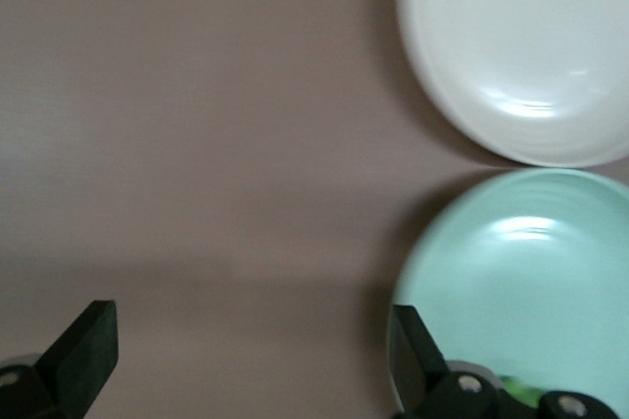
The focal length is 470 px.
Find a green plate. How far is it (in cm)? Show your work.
Pixel: (534, 280)
Edges: (519, 385), (601, 177)
Span in pixels = sqrt((601 - 519)^2 + (385 - 177)^2) = 224 px
True span: about 14.0 cm
Depth = focal length * true span / span in pixels = 470 * 14.0 / 224 = 29.4 cm
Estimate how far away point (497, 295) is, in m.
0.294
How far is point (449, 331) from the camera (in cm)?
28.7
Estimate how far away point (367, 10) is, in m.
0.298
